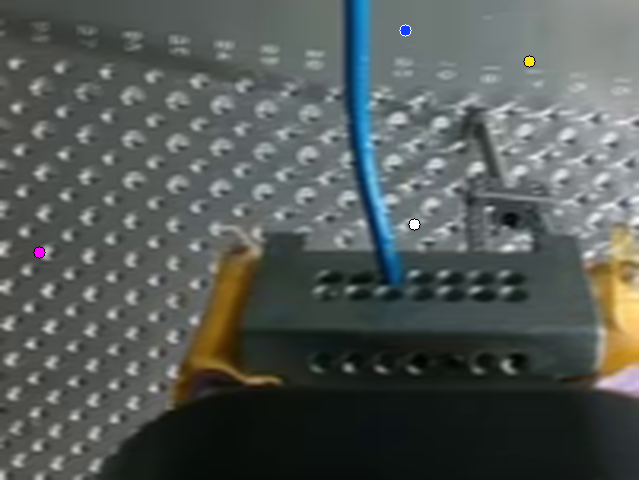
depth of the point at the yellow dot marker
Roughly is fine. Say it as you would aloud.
four hundred twenty-one millimetres
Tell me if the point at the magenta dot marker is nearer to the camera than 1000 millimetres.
yes
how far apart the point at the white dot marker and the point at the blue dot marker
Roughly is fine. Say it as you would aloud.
ninety-four millimetres
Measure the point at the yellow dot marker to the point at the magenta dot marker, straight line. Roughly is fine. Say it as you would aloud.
two hundred fifty millimetres
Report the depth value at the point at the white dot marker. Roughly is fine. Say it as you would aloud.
four hundred fifty-seven millimetres
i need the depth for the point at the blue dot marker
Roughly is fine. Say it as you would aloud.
four hundred twenty-one millimetres
